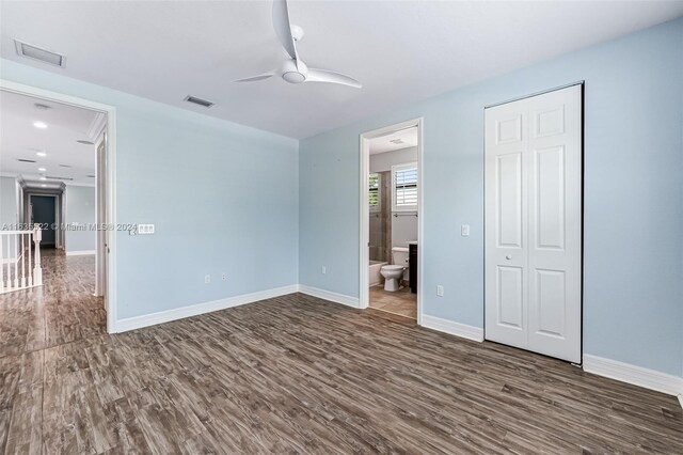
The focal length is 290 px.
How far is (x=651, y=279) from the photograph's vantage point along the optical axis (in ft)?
7.18

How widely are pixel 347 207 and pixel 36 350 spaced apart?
372cm

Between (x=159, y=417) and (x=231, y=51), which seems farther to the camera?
(x=231, y=51)

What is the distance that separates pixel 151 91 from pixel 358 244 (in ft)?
10.2

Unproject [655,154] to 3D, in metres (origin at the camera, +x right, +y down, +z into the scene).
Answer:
(2.32, -0.54, 2.16)

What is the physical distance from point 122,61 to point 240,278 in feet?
9.53

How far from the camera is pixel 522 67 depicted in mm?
2752

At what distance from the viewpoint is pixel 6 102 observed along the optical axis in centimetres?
357

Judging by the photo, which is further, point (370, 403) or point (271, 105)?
point (271, 105)

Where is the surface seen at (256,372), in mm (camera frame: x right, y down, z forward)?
(-710, 1210, 2449)

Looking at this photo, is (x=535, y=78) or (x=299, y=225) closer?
(x=535, y=78)

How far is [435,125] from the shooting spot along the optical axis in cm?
338

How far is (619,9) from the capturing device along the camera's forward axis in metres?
1.98

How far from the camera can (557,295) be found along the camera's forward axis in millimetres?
2605

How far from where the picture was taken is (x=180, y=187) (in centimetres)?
380

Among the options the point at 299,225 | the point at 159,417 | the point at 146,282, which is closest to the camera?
the point at 159,417

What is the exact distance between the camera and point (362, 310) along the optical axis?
4.14 metres

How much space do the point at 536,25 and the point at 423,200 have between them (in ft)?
5.99

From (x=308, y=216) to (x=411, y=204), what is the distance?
2.23 m

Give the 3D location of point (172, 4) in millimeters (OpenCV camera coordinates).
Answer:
(-1118, -1471, 1935)

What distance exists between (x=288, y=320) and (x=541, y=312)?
273cm

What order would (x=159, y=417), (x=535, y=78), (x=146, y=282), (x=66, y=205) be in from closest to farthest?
(x=159, y=417)
(x=535, y=78)
(x=146, y=282)
(x=66, y=205)

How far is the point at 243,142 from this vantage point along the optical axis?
4.42 metres
